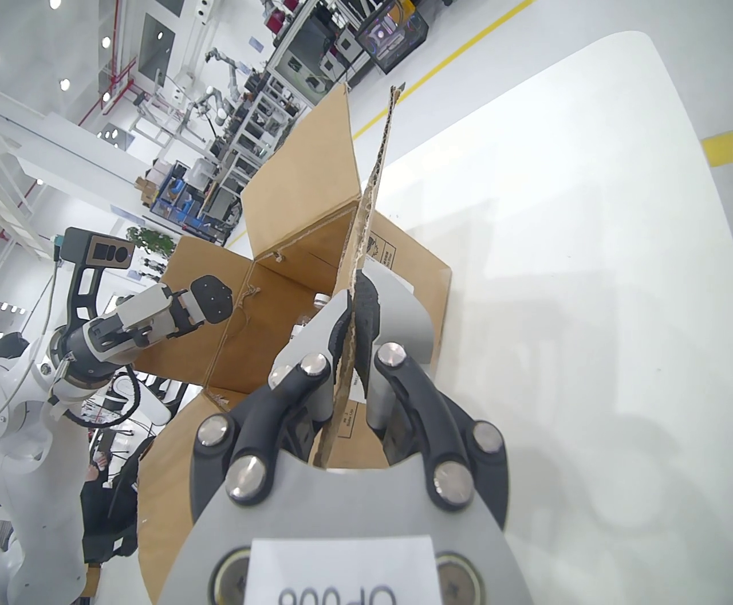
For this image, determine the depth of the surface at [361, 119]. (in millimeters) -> Roughly 2505 mm.
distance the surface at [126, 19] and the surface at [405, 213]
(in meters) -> Somewhere around 9.011 m.
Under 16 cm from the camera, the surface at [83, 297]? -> no
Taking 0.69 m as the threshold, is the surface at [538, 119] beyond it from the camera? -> no
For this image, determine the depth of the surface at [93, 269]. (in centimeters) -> It's roughly 28.6 cm from the lens.
